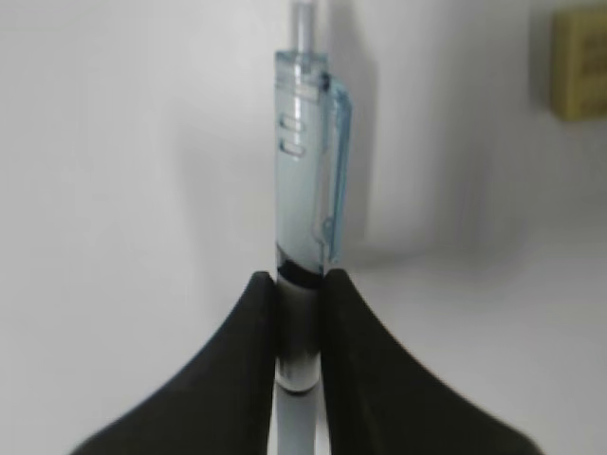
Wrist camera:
Estimate the distance between the camera and the pen seen at (309, 236).
=> 99 mm
What depth does the camera see the surface at (368, 333) at?
=> 88 mm
How far from the camera would you say the surface at (359, 71) is?
=> 109 mm
For my depth test, please say which of the surface at (173, 440) and the surface at (384, 71) is the farther object.
=> the surface at (384, 71)
How far is the surface at (372, 386) located from the pen seen at (309, 236)?
=> 36 mm
Quick check: how far is the surface at (209, 91) from the surface at (359, 71)?
=> 37 mm
Give me the range from the camera to the surface at (372, 386).
=> 71 mm
Quick one: depth of the surface at (209, 91)?
=> 116 mm
